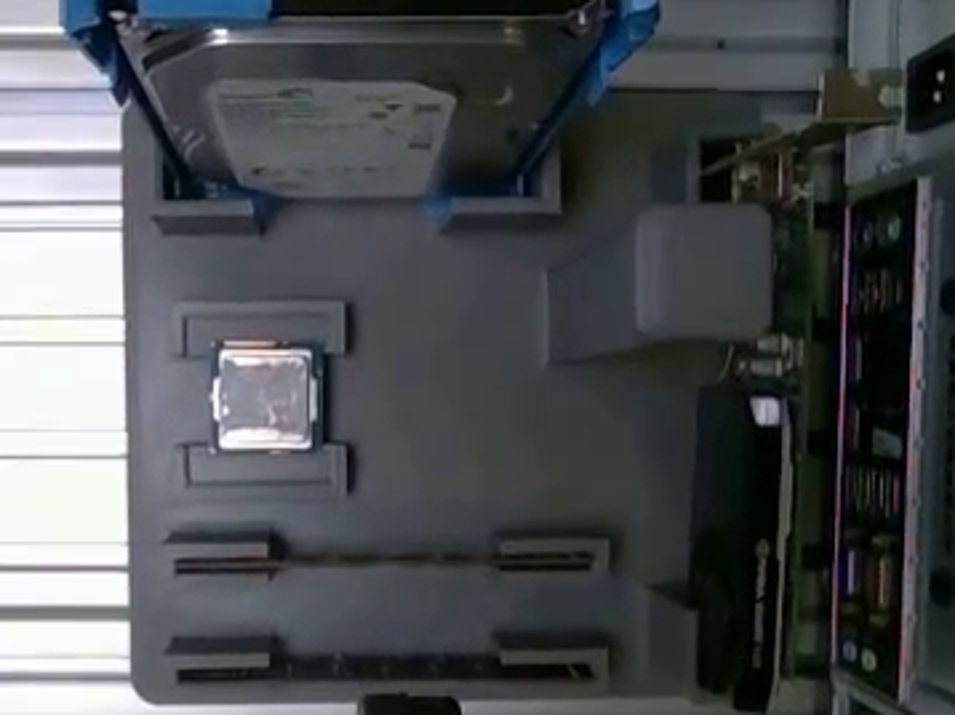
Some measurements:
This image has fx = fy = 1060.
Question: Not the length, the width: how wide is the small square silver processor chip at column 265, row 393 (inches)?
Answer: 1.4

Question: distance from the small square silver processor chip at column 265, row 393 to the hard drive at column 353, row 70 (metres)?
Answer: 0.136

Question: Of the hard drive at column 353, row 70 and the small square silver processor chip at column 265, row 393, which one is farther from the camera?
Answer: small square silver processor chip

